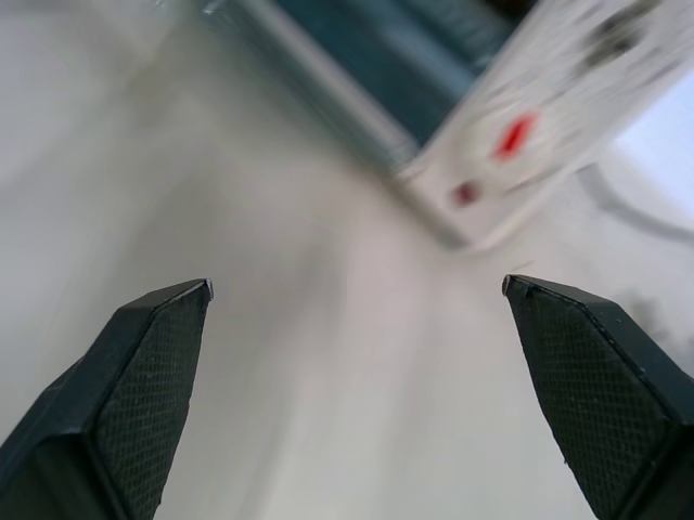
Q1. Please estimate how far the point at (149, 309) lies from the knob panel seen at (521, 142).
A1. Approximately 18.8 centimetres.

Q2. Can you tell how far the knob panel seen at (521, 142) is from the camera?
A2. Approximately 20.4 centimetres.

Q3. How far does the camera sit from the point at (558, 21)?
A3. Approximately 17.9 centimetres.

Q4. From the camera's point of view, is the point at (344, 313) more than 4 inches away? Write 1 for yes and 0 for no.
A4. 1

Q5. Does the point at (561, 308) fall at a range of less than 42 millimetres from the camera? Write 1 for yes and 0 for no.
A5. 0

